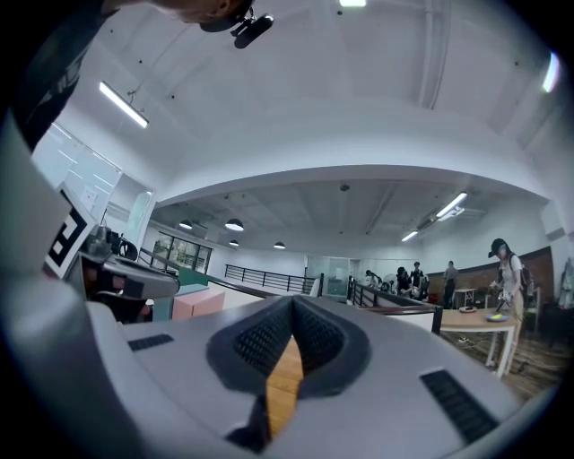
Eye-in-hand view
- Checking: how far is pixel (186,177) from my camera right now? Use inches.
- It's roughly 87.5 inches from the lens.
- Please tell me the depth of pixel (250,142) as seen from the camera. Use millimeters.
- That's 1807 millimeters.
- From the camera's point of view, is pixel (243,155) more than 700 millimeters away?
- yes
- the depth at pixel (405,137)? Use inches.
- Maybe 40.5 inches.
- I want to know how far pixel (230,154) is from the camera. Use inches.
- 74.0 inches from the camera.
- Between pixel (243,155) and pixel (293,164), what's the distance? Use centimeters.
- approx 90.0 centimeters
